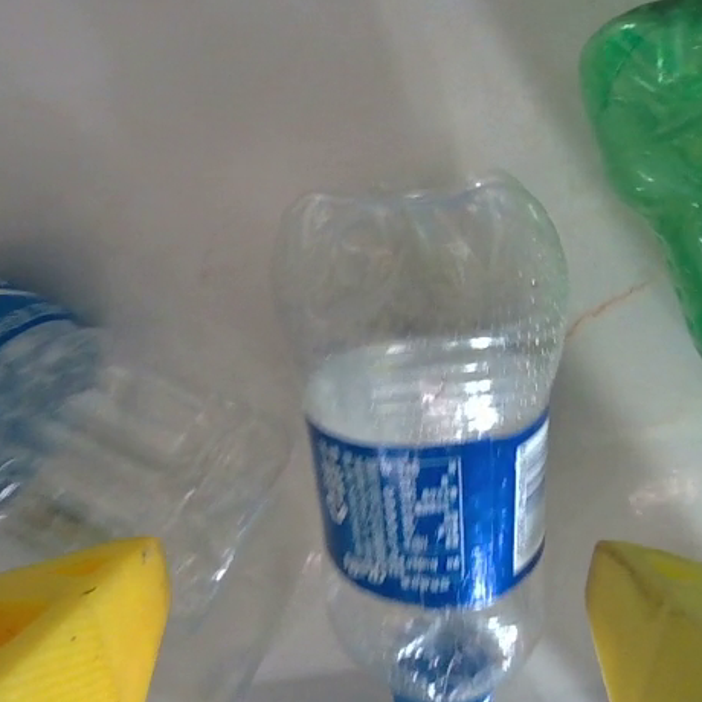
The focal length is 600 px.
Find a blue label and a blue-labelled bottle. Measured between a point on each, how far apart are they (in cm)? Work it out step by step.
Blue label: at (432, 528), depth ≈ 12.3 cm
Blue-labelled bottle: at (415, 460), depth ≈ 11.7 cm
Offset across the image ≈ 1.6 cm
Depth offset = 12.3 - 11.7 = 0.6 cm
Distance = √(offset across the image² + depth offset²) = √(1.6² + 0.6²) = 1.7 cm
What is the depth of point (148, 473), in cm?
20.2
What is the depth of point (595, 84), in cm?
11.4
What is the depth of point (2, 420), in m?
0.140
